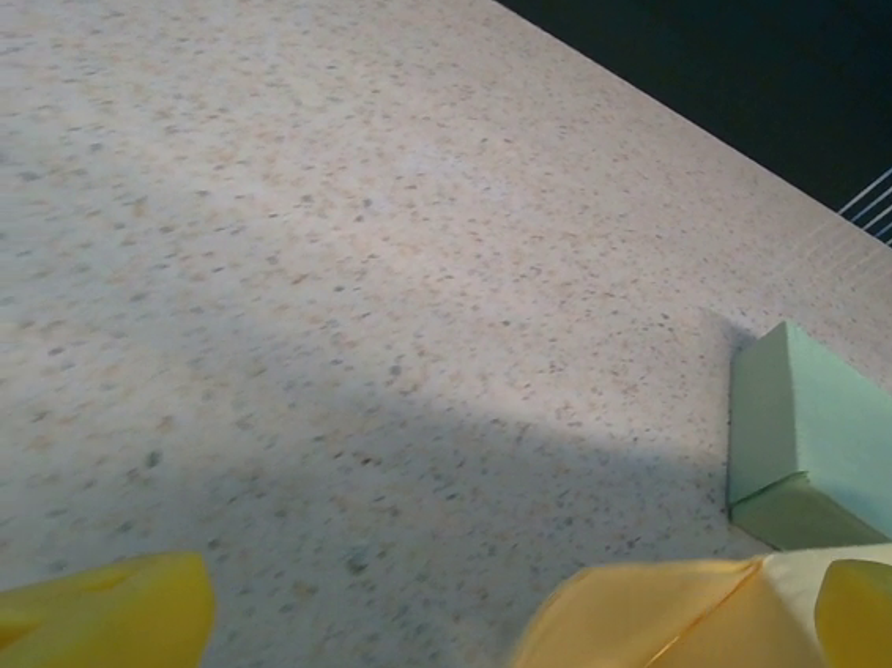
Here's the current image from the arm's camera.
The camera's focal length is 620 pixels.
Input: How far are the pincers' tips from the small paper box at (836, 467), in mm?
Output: 227 millimetres.
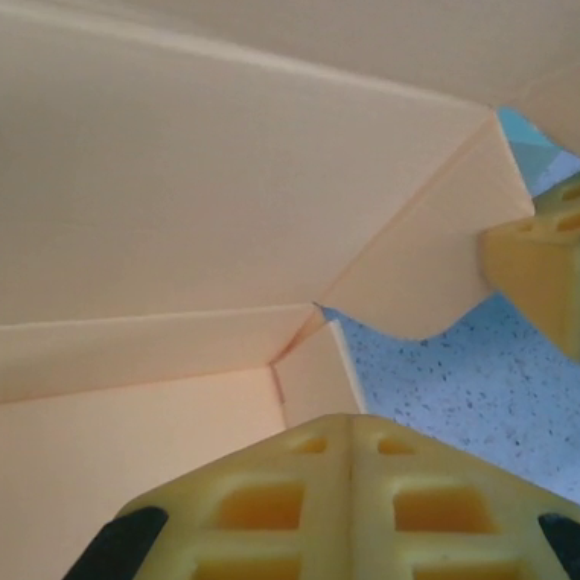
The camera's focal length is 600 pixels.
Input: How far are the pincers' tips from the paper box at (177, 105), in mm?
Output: 71 millimetres.
